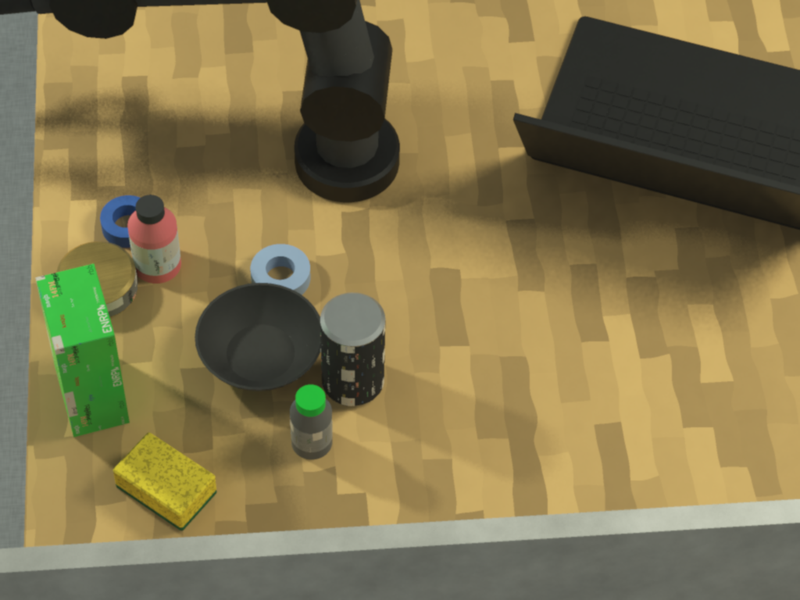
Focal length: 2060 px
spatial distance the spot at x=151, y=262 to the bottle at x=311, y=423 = 0.3 metres.
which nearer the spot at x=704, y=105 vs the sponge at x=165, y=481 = The sponge at x=165, y=481.
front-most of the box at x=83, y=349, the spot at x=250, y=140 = The box at x=83, y=349.
